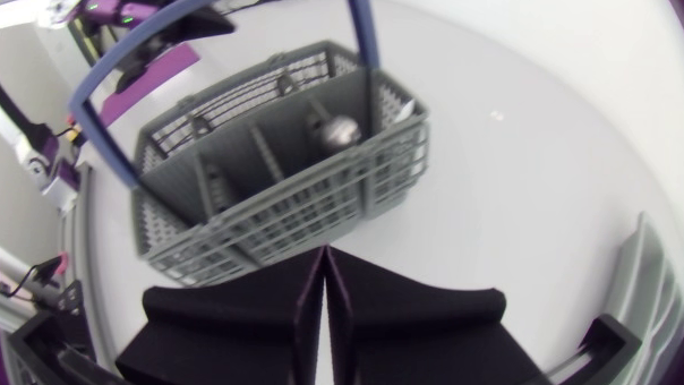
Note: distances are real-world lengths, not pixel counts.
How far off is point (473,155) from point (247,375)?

~317mm.

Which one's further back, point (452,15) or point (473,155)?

Point (452,15).

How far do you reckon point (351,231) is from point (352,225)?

~12mm.

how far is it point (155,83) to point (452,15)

~783mm.

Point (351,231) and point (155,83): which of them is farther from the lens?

Point (155,83).

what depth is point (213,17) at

~218mm.

